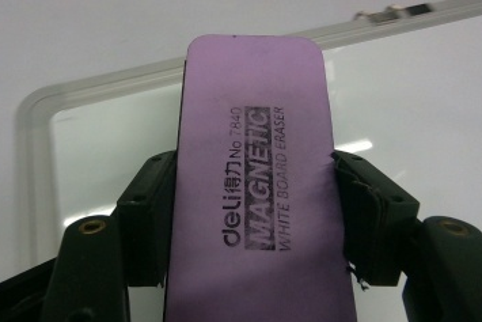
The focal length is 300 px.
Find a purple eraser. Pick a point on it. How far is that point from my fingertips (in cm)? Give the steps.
Where the fingertips would meet: at (250, 182), depth ≈ 11.4 cm
Purple eraser: at (258, 273), depth ≈ 7.4 cm
Forward = object depth − fingertip depth = 7.4 − 11.4 = -4.0 cm
Right of the fingertips ≈ -0.1 cm
Down from the fingertips ≈ 2.0 cm
Straight-line distance = √(forward² + right² + down²) = √((-4.0)² + (-0.1)² + 2.0²) = 4.5 cm
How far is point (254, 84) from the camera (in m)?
0.10
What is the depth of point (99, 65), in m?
0.18
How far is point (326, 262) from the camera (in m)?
0.08
